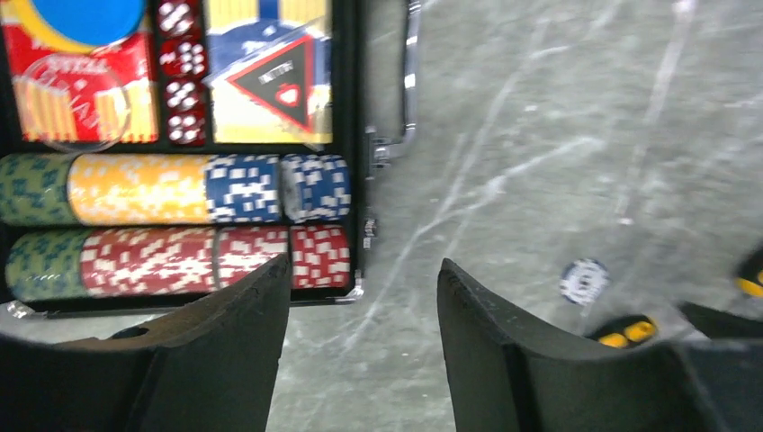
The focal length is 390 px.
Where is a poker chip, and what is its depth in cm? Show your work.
Location: (239, 175)
Edge pixels: (206, 189), (276, 187)
Size in pixels = √((276 - 206)² + (189 - 187)²) = 70 px
Physical size ≈ 3.7 cm
Distance = focal length × physical size / size in pixels = 390 × 3.7 / 70 = 20.6 cm
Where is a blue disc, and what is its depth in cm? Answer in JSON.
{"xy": [96, 22], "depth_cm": 18.9}
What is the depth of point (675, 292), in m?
0.340
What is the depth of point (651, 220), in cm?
31.8
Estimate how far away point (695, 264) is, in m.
0.337
